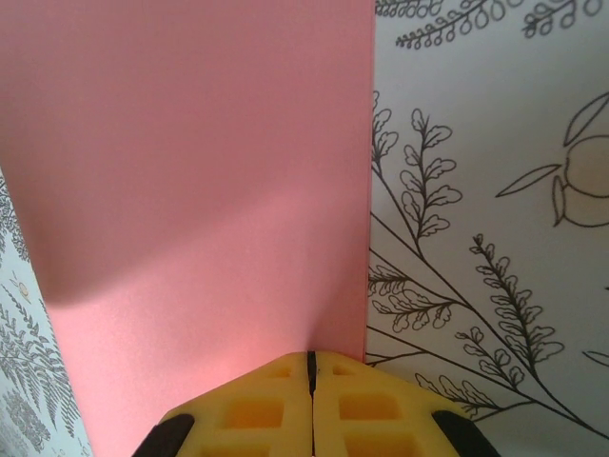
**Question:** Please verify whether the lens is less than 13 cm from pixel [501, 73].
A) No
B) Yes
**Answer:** B

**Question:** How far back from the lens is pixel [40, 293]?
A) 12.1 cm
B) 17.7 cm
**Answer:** B

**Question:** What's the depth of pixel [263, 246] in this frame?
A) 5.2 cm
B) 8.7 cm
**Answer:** B

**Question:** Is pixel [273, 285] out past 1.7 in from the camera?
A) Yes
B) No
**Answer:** A

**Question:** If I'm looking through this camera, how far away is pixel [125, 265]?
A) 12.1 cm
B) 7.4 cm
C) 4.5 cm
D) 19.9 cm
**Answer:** A

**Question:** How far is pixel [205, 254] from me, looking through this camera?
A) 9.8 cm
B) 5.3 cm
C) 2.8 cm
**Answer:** A

